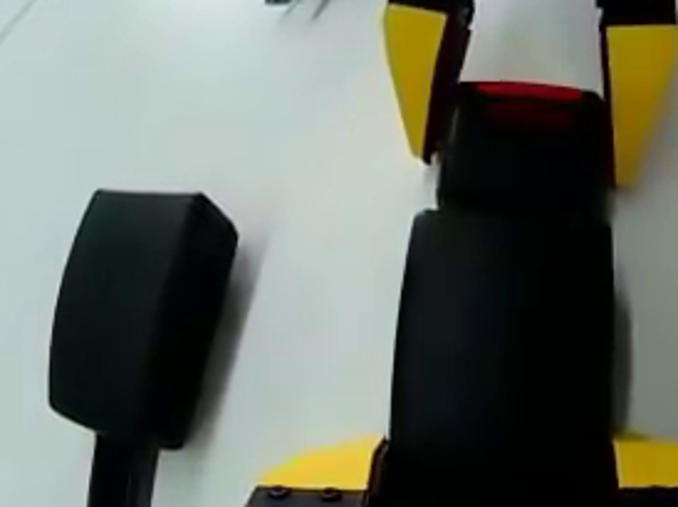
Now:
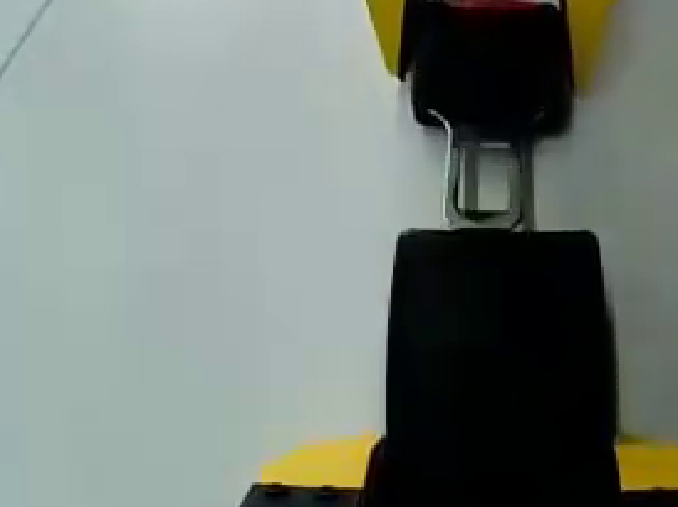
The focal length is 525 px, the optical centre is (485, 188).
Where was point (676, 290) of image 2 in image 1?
[340, 250]
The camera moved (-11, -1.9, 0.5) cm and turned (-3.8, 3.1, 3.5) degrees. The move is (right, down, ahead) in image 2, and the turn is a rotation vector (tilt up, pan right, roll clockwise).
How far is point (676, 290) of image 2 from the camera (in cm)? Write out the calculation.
Match in image 1: (340, 250)
Lens distortion: too large to triangulate
Depth by eye: about 14.9 cm
